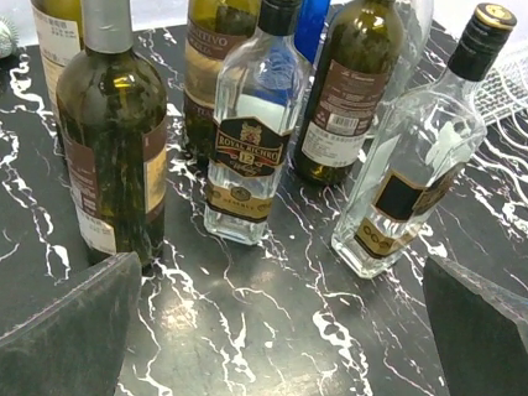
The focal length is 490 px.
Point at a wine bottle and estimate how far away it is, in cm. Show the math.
Position in the image: (361, 48)
Endpoints: (328, 32), (397, 56)
Apparent size = √((397 − 328)² + (56 − 32)²) = 73 px
Real size ≈ 6.9 cm
Distance from the camera = focal length × real size / apparent size = 490 × 6.9 / 73 = 46.3 cm
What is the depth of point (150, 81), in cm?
32.8
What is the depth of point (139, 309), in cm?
43.2
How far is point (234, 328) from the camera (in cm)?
43.9
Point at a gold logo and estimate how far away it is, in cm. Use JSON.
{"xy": [251, 134], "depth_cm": 38.8}
